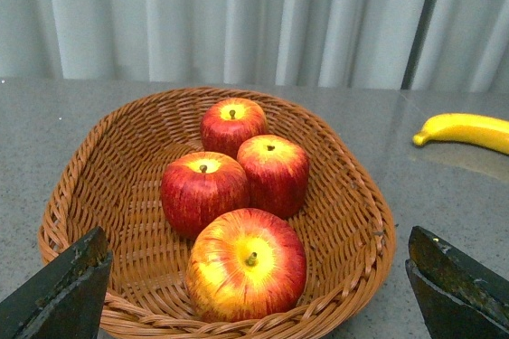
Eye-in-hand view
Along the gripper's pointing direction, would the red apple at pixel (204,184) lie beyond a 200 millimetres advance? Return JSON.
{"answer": false}
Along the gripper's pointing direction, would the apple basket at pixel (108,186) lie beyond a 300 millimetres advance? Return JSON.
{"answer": false}
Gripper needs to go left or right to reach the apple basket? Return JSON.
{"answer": "left"}
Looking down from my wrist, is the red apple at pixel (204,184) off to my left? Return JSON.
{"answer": true}
